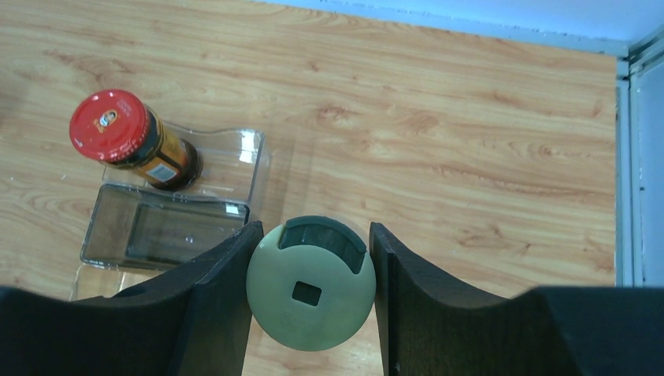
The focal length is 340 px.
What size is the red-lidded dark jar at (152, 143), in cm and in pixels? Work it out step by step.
Actual size ≈ 14.0 cm
Endpoints: (75, 110), (201, 165)
Size in pixels = √((201 - 75)² + (165 - 110)²) = 137 px
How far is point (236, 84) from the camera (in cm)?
44.5
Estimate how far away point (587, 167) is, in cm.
41.7
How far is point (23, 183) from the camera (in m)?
0.418
